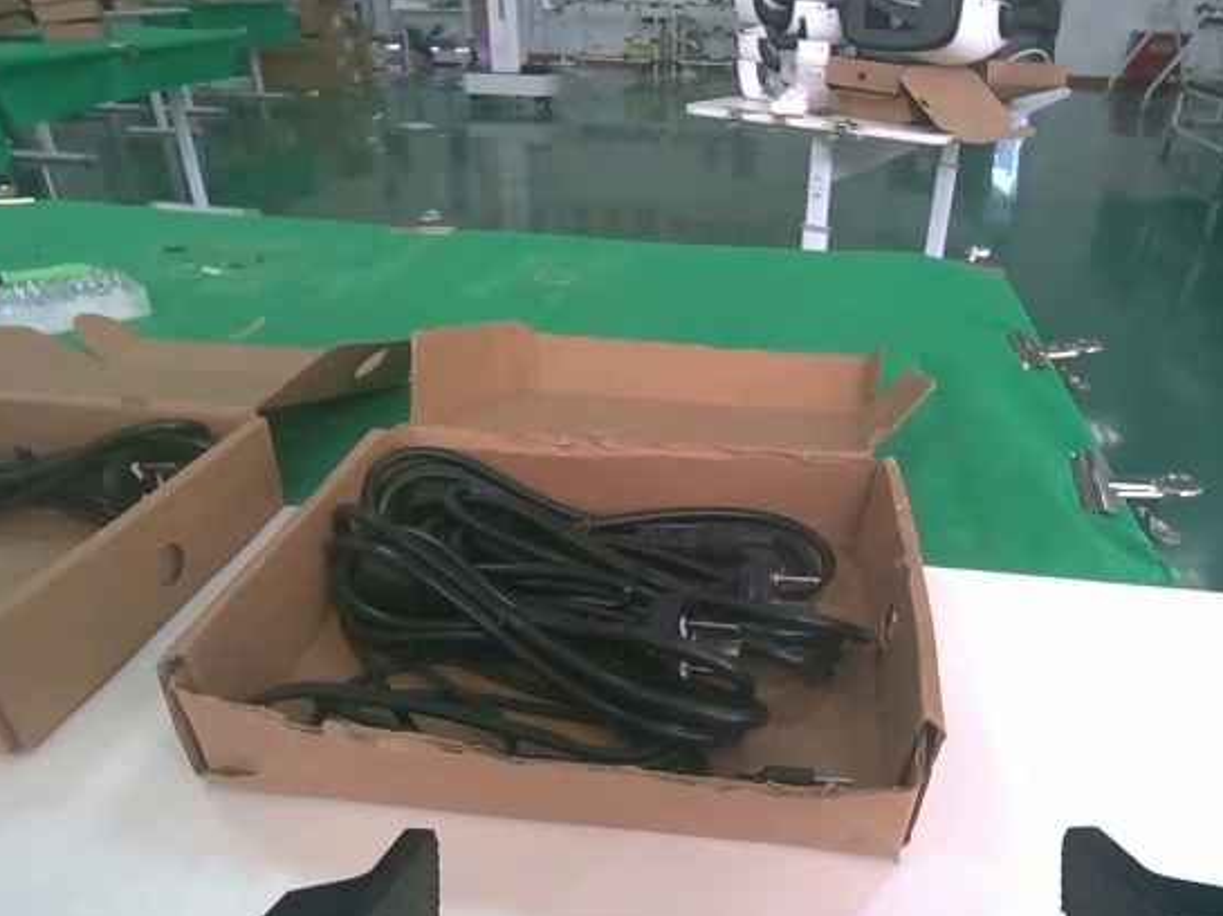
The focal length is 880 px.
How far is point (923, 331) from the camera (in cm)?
71.3
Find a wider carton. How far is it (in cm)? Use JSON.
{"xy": [752, 416], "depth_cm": 57.8}
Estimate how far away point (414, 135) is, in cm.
438.2
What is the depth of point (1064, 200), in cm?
376.2
